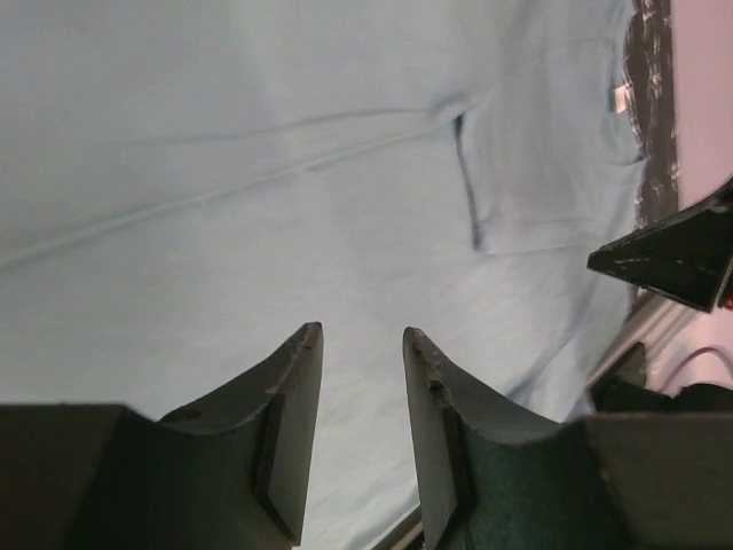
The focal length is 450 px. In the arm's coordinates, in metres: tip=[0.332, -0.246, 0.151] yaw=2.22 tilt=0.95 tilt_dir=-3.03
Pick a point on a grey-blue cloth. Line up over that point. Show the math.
Grey-blue cloth: pixel (230, 172)
Spot straight below the gripper: (229, 292)
Gap right in the picture ≈ 0.001 m
Gap up in the picture ≈ 0.069 m
Picture right, in the arm's axes = (cos(yaw), sin(yaw)) = (cos(2.22), sin(2.22)) = (-0.605, 0.797)
Picture up, in the arm's axes = (-sin(yaw), cos(yaw)) = (-0.797, -0.605)
Move = gap right × picture right + gap up × picture up = 0.001 × (-0.605, 0.797) + 0.069 × (-0.797, -0.605) = (-0.056, -0.041) m
Target = tip + move = (0.332, -0.246) + (-0.056, -0.041) = (0.276, -0.287) m
Length of the move = √((-0.056)² + (-0.041)²) = 0.069 m
Already lined up (within 0.02 m)? 0.069 ≥ 0.02, so no
